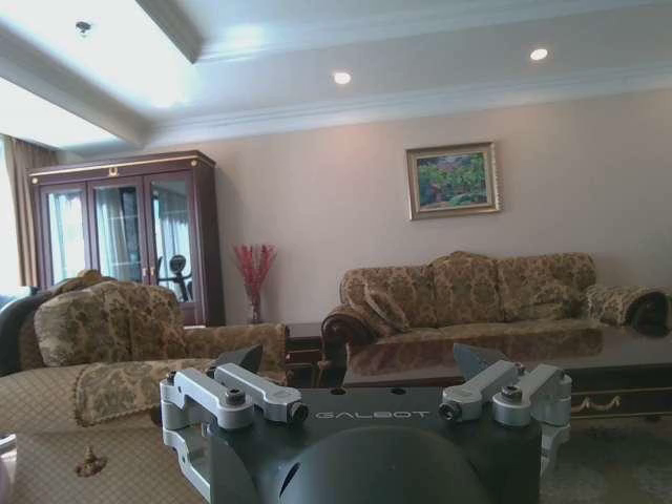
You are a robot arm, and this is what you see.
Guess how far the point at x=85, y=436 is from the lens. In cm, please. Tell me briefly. Estimated at 151 centimeters.
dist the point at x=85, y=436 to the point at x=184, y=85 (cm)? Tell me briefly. Roughly 260 centimeters in a straight line.
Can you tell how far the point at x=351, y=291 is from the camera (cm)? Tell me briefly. Looks like 334 centimeters.
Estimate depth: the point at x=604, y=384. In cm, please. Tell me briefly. 156 centimeters, roughly.
